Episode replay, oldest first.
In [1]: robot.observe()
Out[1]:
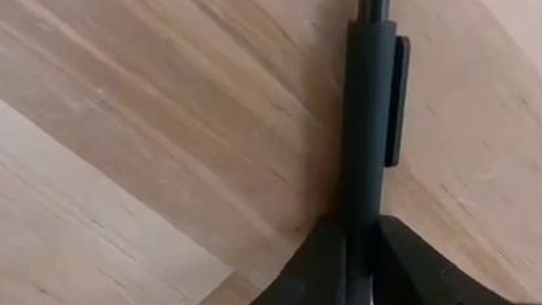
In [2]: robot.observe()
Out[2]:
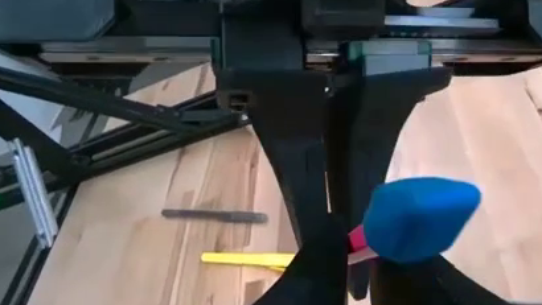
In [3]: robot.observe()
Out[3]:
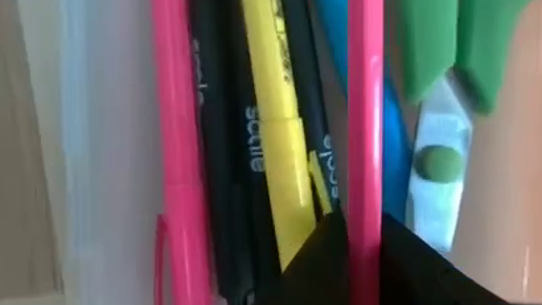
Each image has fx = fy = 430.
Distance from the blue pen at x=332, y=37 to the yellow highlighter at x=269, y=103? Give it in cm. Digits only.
2.5
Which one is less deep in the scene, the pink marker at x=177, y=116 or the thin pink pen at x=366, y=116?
thin pink pen
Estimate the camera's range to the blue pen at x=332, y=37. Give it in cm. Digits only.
11.3
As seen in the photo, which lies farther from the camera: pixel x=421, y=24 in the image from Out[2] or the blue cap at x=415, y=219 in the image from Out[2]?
pixel x=421, y=24 in the image from Out[2]
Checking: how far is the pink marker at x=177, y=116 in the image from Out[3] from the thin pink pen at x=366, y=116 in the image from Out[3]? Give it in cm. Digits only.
5.9
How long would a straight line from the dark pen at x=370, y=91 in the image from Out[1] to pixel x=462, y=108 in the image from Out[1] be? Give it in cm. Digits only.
2.2
